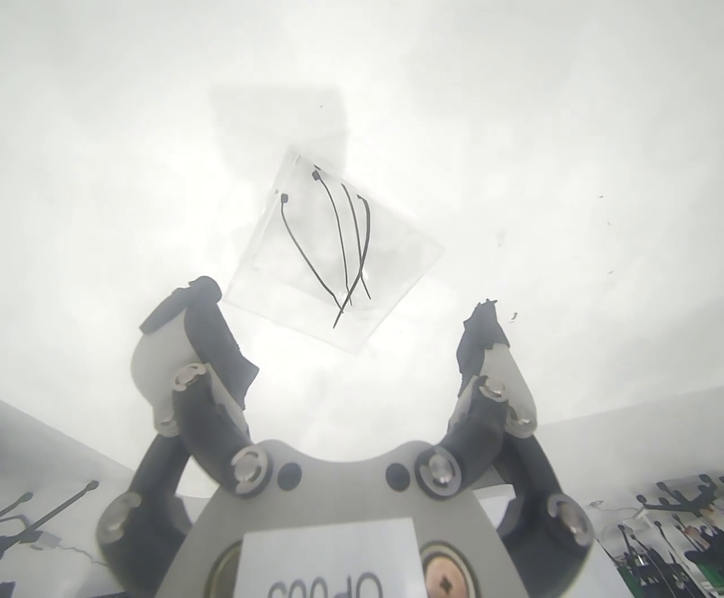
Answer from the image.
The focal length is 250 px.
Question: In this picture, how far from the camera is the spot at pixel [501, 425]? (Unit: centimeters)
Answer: 7.3 cm.

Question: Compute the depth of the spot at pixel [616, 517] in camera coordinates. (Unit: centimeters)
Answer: 270.0 cm.

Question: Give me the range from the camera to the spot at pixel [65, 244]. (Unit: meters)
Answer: 0.167 m.

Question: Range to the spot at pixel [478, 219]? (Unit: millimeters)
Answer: 174 mm.

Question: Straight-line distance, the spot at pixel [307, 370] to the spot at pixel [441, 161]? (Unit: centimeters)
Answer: 20.4 cm.

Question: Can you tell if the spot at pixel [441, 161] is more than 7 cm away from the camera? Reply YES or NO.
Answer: YES.

